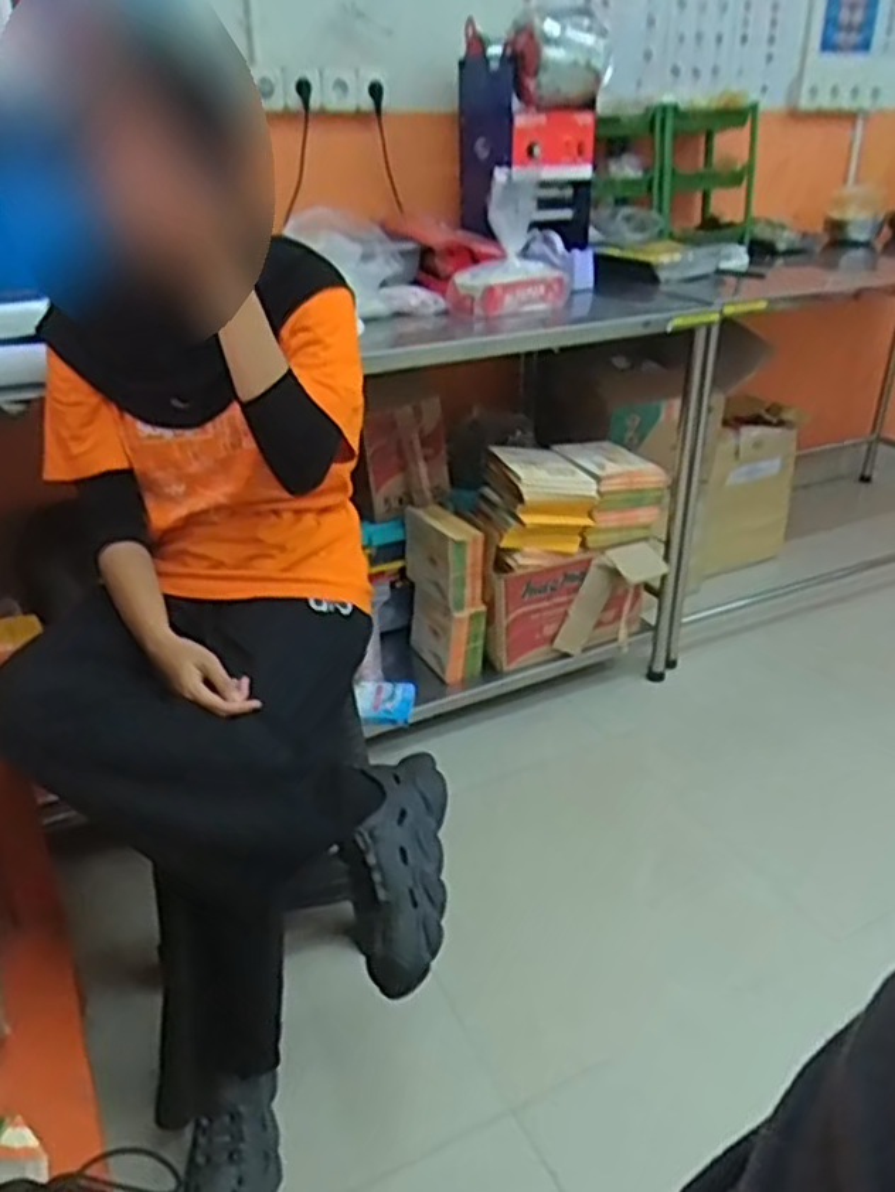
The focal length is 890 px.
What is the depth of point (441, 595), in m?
1.823
